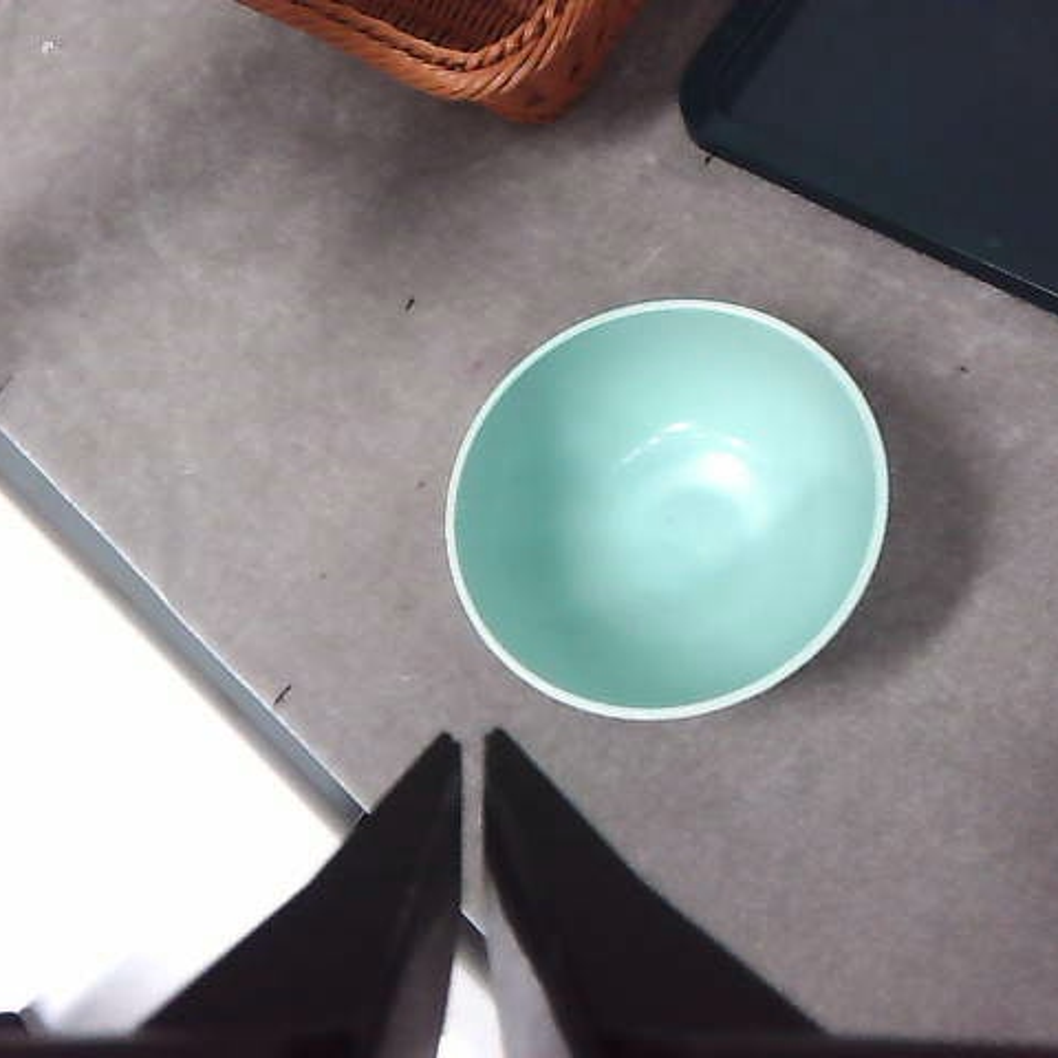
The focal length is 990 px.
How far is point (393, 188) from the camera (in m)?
0.413
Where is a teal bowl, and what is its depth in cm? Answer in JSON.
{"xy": [666, 508], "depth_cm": 32.6}
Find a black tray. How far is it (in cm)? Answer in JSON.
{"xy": [981, 131], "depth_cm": 31.9}
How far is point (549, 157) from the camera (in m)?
0.387
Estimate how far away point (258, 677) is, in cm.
36.8
